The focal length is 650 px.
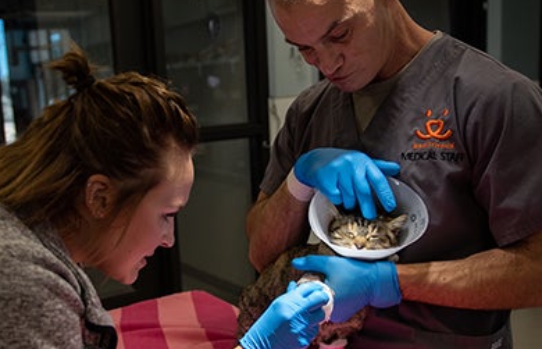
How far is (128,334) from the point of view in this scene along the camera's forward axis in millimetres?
1612

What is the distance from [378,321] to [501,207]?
0.33 metres

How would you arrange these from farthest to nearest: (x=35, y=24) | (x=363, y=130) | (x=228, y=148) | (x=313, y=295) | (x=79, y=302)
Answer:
1. (x=228, y=148)
2. (x=35, y=24)
3. (x=363, y=130)
4. (x=313, y=295)
5. (x=79, y=302)

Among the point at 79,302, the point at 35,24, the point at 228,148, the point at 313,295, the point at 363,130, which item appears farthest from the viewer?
the point at 228,148

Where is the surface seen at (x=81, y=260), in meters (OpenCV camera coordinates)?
(-0.30, 0.13, 0.99)

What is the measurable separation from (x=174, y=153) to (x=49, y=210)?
0.71 feet

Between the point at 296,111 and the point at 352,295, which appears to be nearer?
the point at 352,295

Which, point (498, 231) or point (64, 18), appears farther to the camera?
point (64, 18)

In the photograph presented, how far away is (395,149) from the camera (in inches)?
51.3

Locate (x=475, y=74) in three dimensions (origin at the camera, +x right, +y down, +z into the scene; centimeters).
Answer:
(38, -18, 125)

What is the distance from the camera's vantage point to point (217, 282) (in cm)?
364

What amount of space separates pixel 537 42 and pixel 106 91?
3.72 m

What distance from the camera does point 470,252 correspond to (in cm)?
127

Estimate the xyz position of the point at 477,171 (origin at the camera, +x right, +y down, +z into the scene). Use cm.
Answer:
(38, 0, 122)

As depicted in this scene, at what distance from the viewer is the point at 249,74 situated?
11.1ft

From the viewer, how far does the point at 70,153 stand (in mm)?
906

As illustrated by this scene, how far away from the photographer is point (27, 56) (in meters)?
2.82

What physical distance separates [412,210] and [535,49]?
3.28 m

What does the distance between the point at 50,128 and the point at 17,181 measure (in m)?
0.10

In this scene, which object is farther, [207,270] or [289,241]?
[207,270]

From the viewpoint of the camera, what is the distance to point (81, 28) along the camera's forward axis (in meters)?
2.98

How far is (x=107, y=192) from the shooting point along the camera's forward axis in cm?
94

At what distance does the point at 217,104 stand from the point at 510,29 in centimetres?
202
